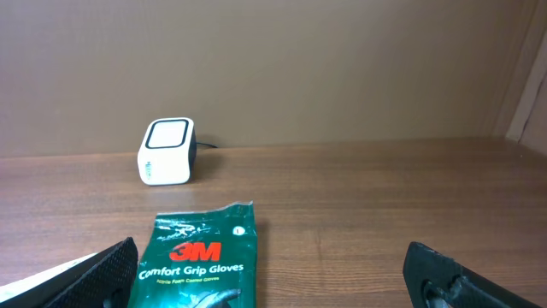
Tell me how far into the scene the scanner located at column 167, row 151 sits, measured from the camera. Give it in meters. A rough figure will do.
~0.48 m.
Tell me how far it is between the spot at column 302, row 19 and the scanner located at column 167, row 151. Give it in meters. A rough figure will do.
~0.35 m.
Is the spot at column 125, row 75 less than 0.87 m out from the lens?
Yes.
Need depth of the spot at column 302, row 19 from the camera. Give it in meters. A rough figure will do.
~0.53 m.
